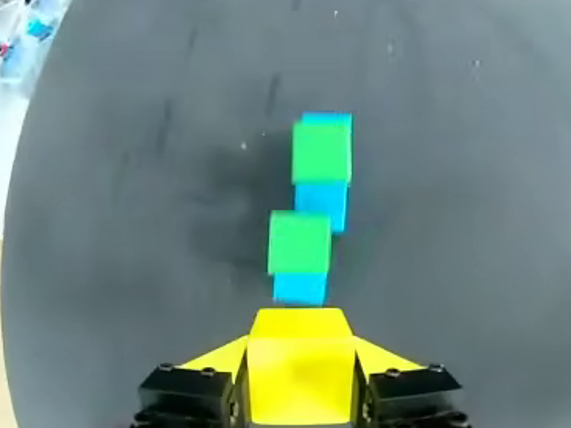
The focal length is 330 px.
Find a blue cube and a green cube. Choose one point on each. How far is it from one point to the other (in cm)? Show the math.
Blue cube: at (304, 288), depth ≈ 19.2 cm
Green cube: at (301, 234), depth ≈ 16.4 cm
Gap in the image plane ≈ 3.4 cm
Depth gap = 19.2 − 16.4 = 2.8 cm
Distance = √(gap in the image plane² + depth gap²) = √(3.4² + 2.8²) = 4.4 cm
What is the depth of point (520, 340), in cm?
19.9
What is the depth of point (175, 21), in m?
0.243
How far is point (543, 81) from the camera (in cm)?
20.0
